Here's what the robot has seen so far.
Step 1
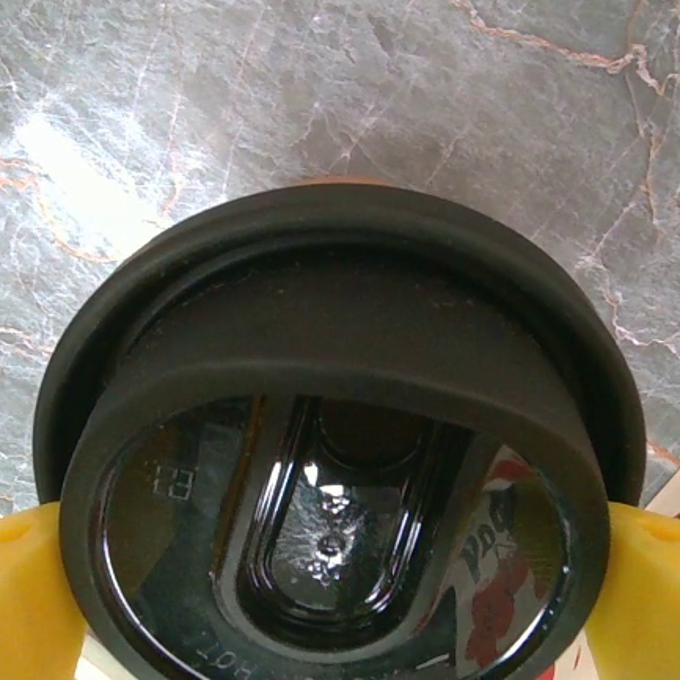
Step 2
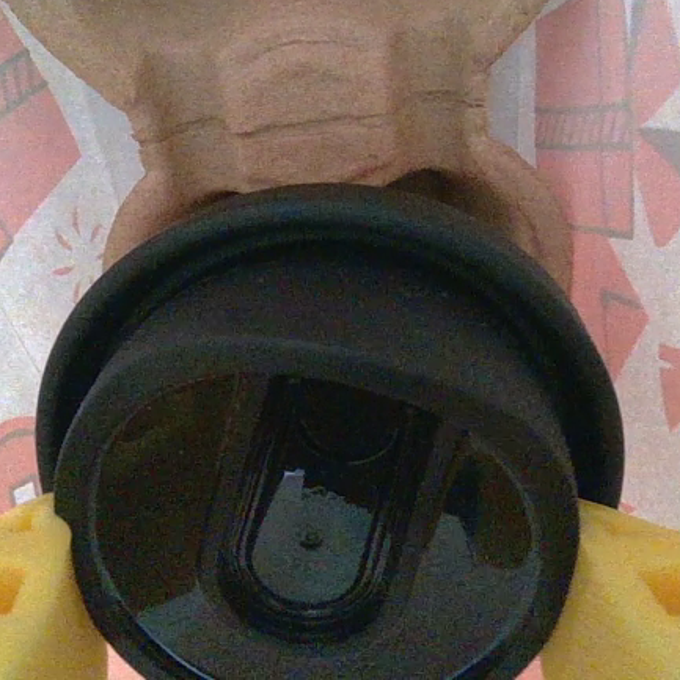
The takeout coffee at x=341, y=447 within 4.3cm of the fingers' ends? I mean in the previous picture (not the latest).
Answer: Yes
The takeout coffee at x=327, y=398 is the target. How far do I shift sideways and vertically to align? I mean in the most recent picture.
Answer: Left 0.1cm and up 2.9cm
